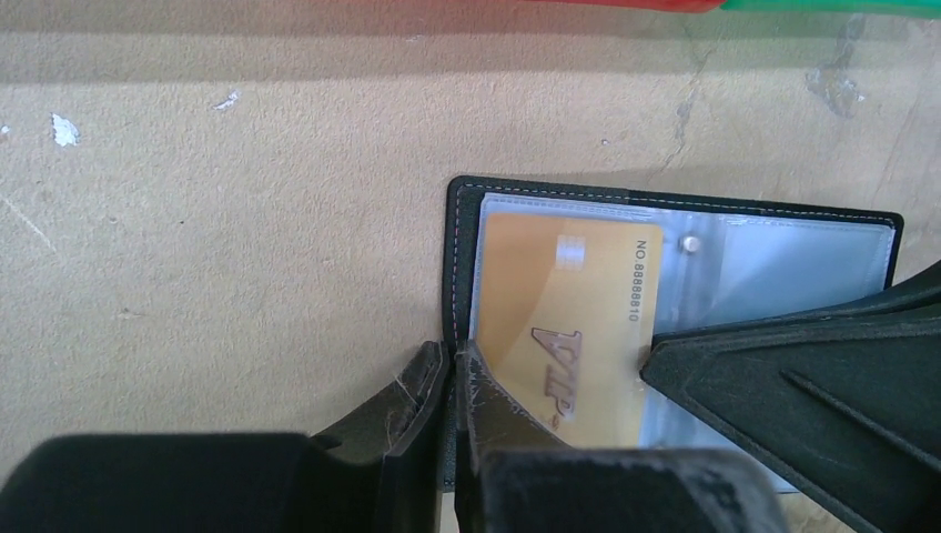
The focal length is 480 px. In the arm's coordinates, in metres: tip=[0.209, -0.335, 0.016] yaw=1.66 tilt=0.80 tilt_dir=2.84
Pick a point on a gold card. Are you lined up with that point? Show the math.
Gold card: at (569, 272)
Going straight down, the gripper lands at: (446, 346)
Offset right in the image ≈ 0.037 m
Offset up in the image ≈ 0.025 m
Image right, in the arm's axes = (cos(yaw), sin(yaw)) = (cos(1.66), sin(1.66)) = (-0.089, 0.996)
Image up, in the arm's axes = (-sin(yaw), cos(yaw)) = (-0.996, -0.089)
Move = offset right × image right + offset up × image up = 0.037 × (-0.089, 0.996) + 0.025 × (-0.996, -0.089) = (-0.028, 0.035) m
New position = tip + move = (0.209, -0.335) + (-0.028, 0.035) = (0.181, -0.300) m
Distance to move = √((-0.028)² + 0.035²) = 0.045 m
Lined up (within 0.02 m)? 0.045 ≥ 0.02, so no
